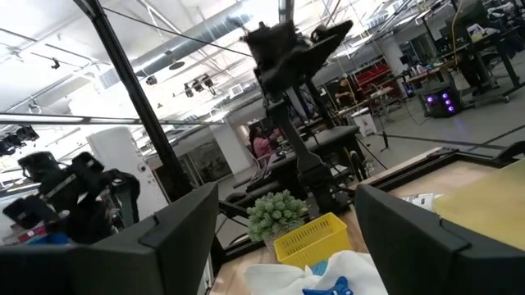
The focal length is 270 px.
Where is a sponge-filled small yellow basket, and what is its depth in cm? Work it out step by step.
Position in the image: (301, 253)
Edges: (277, 257), (345, 228)
Size in the image = √((345 - 277)² + (257 - 228)²) = 74 px
True size ≈ 15.2 cm
Distance from the camera = focal length × true size / size in the image = 270 × 15.2 / 74 = 55.5 cm
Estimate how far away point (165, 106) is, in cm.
493.6
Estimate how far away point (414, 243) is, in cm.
7.1
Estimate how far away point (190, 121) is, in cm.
499.6
